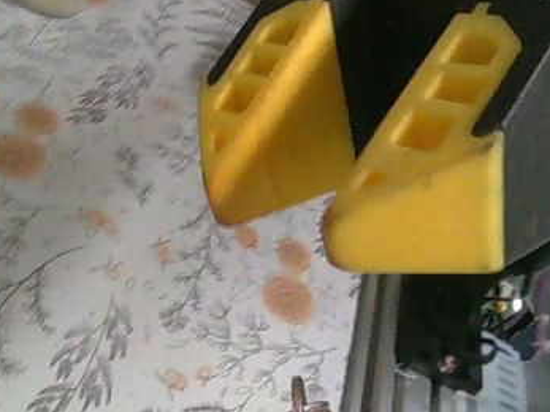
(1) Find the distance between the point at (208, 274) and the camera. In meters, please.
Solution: Roughly 0.407 m
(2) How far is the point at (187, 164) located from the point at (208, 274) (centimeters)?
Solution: Roughly 9.9 cm
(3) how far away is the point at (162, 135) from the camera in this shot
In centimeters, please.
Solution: Roughly 47.4 cm
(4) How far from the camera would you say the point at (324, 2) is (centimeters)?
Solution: Roughly 16.4 cm
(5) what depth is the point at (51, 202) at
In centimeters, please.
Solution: Roughly 38.9 cm
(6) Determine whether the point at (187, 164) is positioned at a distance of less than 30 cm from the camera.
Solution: No
